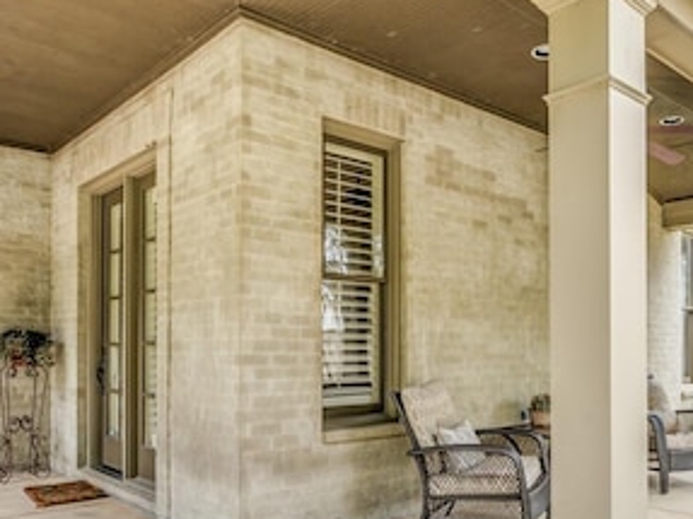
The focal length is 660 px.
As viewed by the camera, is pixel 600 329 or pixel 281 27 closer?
pixel 600 329

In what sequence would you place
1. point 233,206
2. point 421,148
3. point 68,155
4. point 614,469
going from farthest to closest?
point 68,155 → point 421,148 → point 233,206 → point 614,469

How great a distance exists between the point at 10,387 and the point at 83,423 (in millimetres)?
995

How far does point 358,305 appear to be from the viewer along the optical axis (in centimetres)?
488

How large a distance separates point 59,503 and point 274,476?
2249mm

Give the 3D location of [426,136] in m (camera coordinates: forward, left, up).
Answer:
(5.10, -0.64, 0.92)

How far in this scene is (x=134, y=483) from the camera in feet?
17.8

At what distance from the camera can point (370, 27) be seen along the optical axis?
430 cm

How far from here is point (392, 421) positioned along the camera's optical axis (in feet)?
15.4

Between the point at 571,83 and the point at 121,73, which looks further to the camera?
the point at 121,73

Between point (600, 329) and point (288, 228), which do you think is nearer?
point (600, 329)

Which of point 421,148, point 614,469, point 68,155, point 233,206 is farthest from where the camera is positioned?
point 68,155

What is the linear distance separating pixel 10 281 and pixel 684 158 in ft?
21.7

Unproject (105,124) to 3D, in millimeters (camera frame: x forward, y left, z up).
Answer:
(6022, 1945, 1085)

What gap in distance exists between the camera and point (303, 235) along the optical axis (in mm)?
4350

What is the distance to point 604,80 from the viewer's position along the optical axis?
7.64 ft

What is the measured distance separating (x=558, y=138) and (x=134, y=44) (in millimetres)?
3224

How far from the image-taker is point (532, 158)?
5892mm

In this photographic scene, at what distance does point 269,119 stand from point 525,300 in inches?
107

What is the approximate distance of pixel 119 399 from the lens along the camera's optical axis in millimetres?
5891

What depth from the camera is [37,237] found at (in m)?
7.01

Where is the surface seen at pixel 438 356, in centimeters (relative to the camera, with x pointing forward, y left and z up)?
(496, -72, -75)

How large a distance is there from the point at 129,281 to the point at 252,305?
2.07 meters
